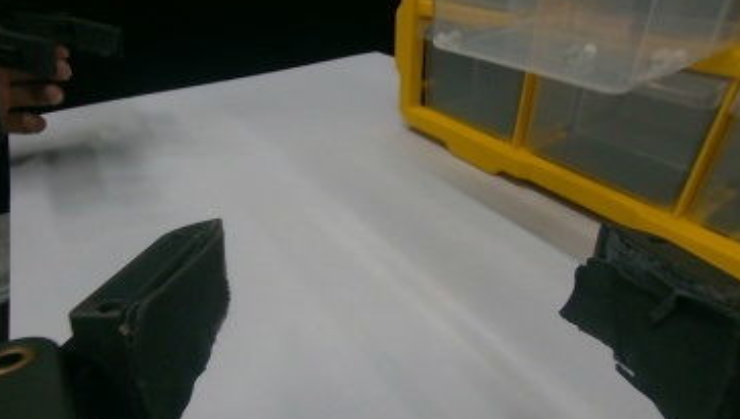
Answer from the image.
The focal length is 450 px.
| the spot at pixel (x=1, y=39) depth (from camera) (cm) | 28 |
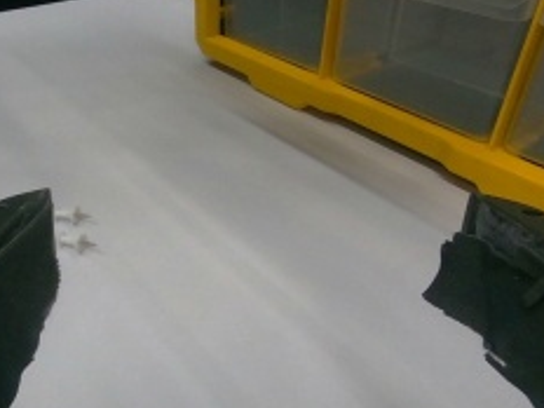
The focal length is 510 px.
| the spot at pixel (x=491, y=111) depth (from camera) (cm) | 28 |
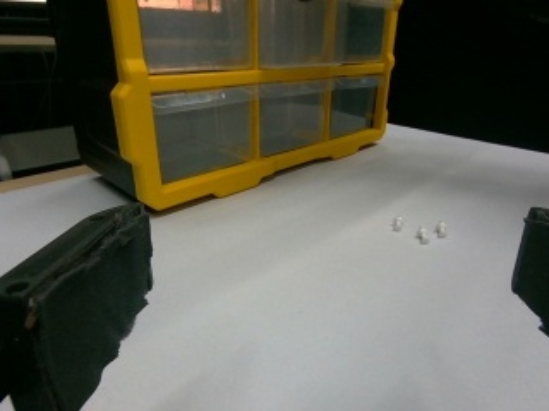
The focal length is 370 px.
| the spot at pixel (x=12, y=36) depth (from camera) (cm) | 98 |
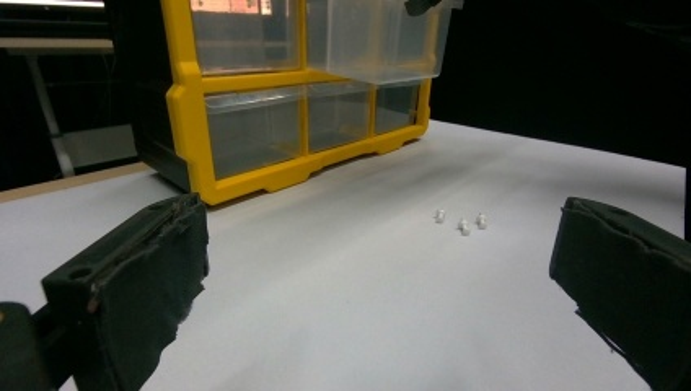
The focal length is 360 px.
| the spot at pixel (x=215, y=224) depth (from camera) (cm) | 32 |
